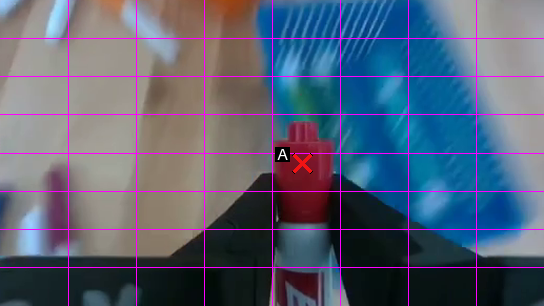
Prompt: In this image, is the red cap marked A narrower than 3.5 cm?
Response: yep

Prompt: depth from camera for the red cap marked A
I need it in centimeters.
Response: ~9.5 cm

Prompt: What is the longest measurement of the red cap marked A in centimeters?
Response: ~2.8 cm

